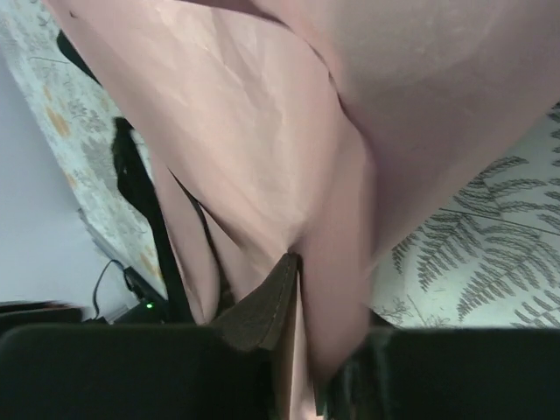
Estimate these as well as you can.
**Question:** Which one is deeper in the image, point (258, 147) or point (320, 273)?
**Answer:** point (258, 147)

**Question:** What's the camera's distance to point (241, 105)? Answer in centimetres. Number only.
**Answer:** 15.4

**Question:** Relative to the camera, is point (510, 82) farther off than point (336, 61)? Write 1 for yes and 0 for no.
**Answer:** 0

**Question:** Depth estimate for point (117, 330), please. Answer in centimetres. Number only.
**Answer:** 3.5

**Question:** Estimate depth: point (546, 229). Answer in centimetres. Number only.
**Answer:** 10.6

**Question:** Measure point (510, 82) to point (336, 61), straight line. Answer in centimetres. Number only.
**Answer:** 5.1

